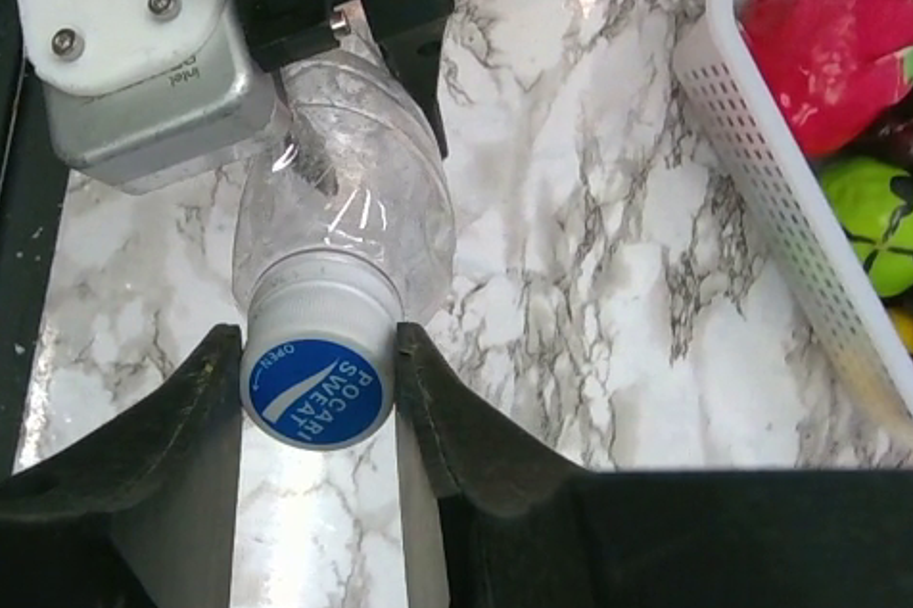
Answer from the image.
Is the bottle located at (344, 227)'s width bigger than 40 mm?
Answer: yes
